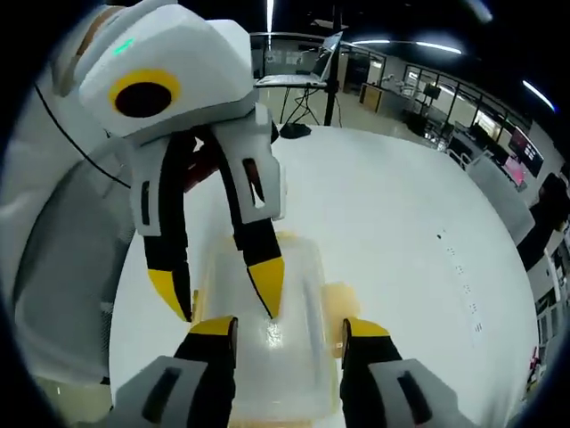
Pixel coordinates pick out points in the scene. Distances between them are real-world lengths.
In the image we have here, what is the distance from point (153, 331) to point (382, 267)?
33.1cm

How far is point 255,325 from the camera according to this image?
0.194 m

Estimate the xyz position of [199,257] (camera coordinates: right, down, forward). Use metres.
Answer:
(-0.124, 0.043, 0.246)

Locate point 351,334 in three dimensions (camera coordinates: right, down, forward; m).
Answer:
(0.034, 0.057, 0.083)

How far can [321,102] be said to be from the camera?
3.241 meters

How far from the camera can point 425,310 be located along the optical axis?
0.201 meters

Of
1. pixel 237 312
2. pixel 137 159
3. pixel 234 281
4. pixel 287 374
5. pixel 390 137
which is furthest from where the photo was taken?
pixel 390 137

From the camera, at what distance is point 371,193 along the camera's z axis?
35.6 centimetres

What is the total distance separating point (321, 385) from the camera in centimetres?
14.9

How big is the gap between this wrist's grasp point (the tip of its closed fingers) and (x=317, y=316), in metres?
0.096

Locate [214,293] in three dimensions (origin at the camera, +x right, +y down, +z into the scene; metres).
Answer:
(-0.090, 0.084, 0.214)

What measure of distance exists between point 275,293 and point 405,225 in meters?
0.306

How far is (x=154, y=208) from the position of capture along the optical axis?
0.092 meters

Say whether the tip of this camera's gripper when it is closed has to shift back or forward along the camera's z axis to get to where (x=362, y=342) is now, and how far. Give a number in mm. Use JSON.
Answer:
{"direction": "back", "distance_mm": 54}

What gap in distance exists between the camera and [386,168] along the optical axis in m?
0.432

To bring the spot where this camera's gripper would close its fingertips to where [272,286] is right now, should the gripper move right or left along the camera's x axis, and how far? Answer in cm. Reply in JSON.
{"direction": "left", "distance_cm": 2.0}

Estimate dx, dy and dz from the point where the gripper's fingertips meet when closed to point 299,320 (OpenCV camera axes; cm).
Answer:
(0.5, 5.4, 7.3)

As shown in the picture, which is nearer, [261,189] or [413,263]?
[261,189]

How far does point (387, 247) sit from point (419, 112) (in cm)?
531.6

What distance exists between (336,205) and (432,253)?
0.208 meters

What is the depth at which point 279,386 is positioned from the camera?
0.149 metres

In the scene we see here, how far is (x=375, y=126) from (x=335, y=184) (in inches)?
140.03

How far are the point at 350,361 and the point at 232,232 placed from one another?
243 mm

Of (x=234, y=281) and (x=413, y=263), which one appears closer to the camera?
(x=234, y=281)

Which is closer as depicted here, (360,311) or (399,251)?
(360,311)

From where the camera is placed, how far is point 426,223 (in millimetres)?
313

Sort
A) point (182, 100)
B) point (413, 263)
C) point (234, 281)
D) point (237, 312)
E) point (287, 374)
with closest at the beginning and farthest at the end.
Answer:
point (182, 100) < point (287, 374) < point (237, 312) < point (234, 281) < point (413, 263)
